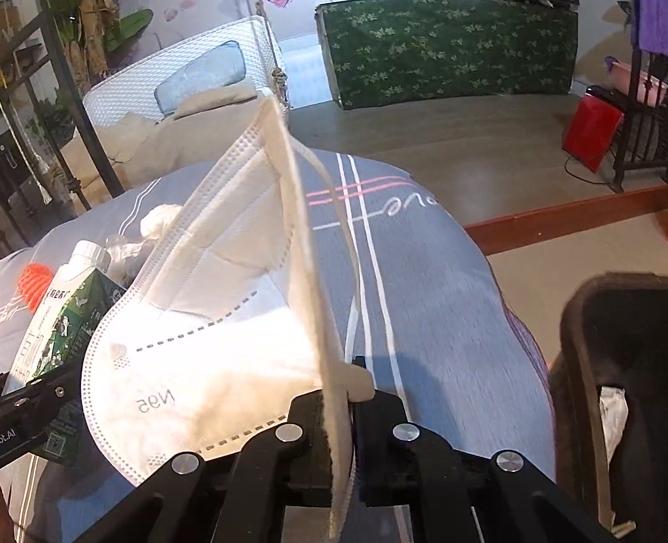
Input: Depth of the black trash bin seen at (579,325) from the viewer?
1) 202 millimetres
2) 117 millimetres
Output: 1
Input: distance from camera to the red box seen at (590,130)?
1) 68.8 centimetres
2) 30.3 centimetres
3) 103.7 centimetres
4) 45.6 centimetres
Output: 3
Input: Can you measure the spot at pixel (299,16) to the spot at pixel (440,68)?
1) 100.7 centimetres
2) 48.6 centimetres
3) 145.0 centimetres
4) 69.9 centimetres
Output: 1
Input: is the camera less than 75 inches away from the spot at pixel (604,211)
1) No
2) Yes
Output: 2
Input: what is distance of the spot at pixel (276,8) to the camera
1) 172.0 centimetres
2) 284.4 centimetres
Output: 1
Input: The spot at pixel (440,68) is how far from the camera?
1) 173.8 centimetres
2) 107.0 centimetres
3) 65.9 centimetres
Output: 1
